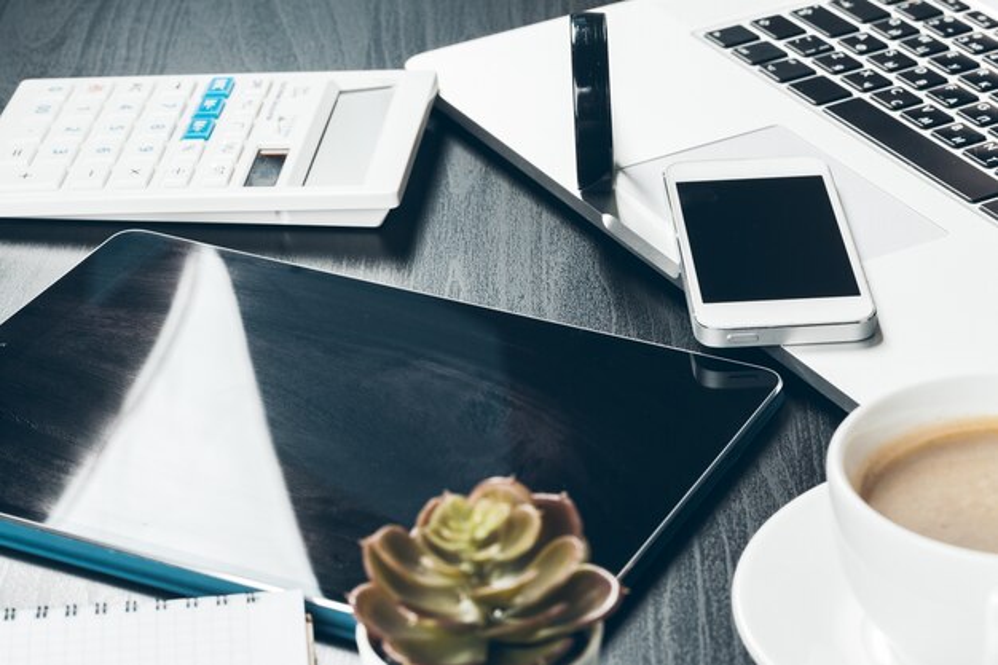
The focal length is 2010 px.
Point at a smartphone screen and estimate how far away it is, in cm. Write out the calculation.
Position in the image: (766, 240)
Opposite edges: (683, 216), (850, 263)
Size in pixels = sqrt((850 - 683)^2 + (263 - 216)^2) = 173 px
Physical size ≈ 6.8 cm
Depth = focal length * physical size / size in pixels = 2010 * 6.8 / 173 = 79.0 cm
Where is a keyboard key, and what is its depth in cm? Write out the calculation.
Position in the image: (820, 90)
Opposite edges: (791, 86), (848, 94)
Size in pixels = sqrt((848 - 791)^2 + (94 - 86)^2) = 58 px
Physical size ≈ 2.6 cm
Depth = focal length * physical size / size in pixels = 2010 * 2.6 / 58 = 90.1 cm
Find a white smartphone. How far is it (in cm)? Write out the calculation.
Position in the image: (767, 254)
Opposite edges: (681, 163), (850, 340)
Size in pixels = sqrt((850 - 681)^2 + (340 - 163)^2) = 245 px
Physical size ≈ 9.5 cm
Depth = focal length * physical size / size in pixels = 2010 * 9.5 / 245 = 77.9 cm
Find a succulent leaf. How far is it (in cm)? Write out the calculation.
Position in the image: (420, 590)
Opposite edges: (364, 562), (479, 622)
Size in pixels = sqrt((479 - 364)^2 + (622 - 562)^2) = 130 px
Physical size ≈ 3.5 cm
Depth = focal length * physical size / size in pixels = 2010 * 3.5 / 130 = 54.1 cm
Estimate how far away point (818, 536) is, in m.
0.664
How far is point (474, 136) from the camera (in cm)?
93.9
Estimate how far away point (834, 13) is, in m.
0.965
